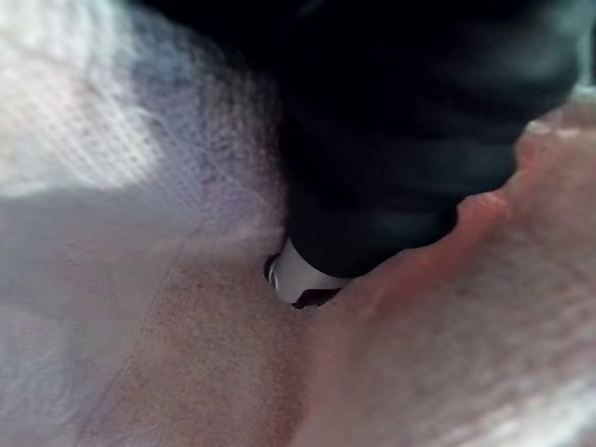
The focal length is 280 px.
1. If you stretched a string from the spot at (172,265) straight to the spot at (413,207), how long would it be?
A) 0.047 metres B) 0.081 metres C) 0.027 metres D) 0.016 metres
B
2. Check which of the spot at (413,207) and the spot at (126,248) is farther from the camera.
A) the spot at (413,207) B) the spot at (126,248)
B
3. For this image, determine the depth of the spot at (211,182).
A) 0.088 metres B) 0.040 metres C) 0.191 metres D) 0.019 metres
A
